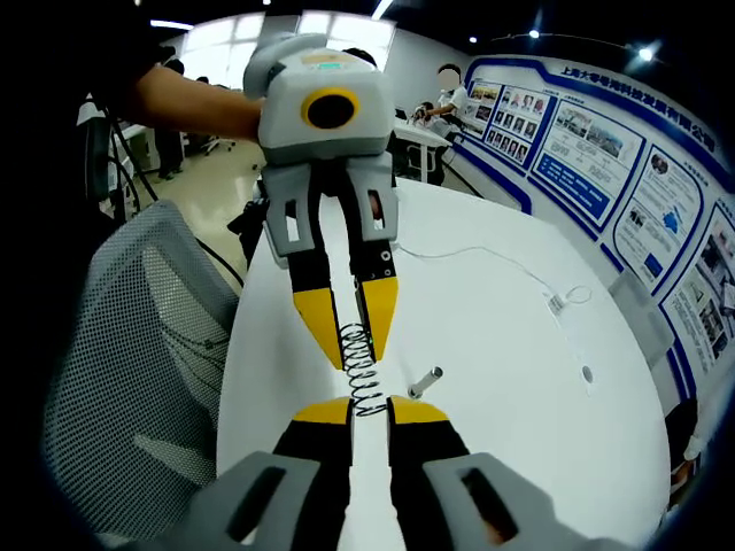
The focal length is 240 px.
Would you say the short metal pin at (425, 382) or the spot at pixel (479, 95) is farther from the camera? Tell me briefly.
It's the spot at pixel (479, 95).
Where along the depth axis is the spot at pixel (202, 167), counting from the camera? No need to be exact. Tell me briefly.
Approximately 2.22 metres.
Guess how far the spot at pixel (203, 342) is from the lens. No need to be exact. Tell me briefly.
I'd estimate 0.23 metres.
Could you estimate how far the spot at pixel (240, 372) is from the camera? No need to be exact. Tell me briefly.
Looks like 0.22 metres.
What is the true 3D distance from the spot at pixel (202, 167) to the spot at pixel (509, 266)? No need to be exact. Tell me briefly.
Roughly 3.30 metres in a straight line.
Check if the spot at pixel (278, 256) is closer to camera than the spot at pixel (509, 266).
yes
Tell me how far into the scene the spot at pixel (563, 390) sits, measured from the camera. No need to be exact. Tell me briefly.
The spot at pixel (563, 390) sits about 0.28 metres away.
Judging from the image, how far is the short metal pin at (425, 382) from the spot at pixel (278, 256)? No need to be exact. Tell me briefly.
It's about 0.18 metres.
